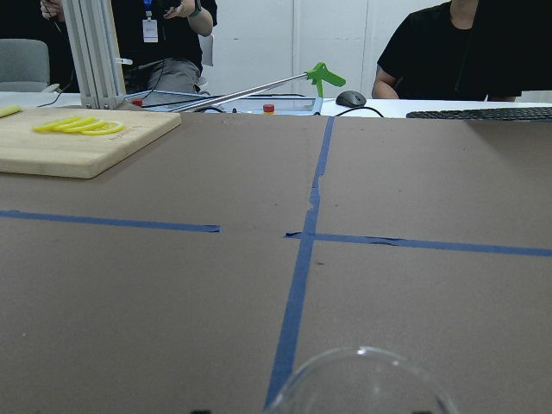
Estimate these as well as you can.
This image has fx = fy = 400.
### Looking at this photo, is the spot at pixel column 61, row 319 or the spot at pixel column 267, row 51 farther from where the picture was taken?
The spot at pixel column 267, row 51.

### From where this photo was taken, how far away is the spot at pixel column 107, row 173, in millimeters?
441 mm.

### Distance of the spot at pixel column 41, row 270 from the lens, in millimeters?
276 mm.

### Please determine how far apart the spot at pixel column 41, row 270 and the spot at pixel column 107, row 173 are. Report lengths in millimeters.
185 mm.

### What's the depth of the spot at pixel column 268, row 324 in this frame, in millimeters?
227 mm.

### Guess how far the spot at pixel column 297, row 235 is from the lens. Report lengths in millimeters.
318 mm.

